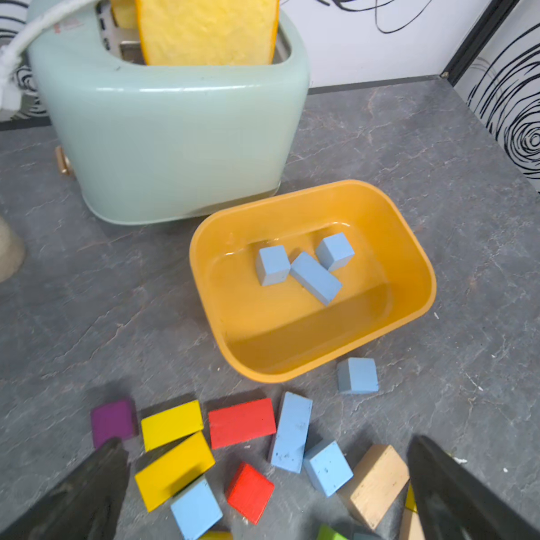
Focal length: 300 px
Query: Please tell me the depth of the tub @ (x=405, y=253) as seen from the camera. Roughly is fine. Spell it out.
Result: Three hundred fifty-two millimetres
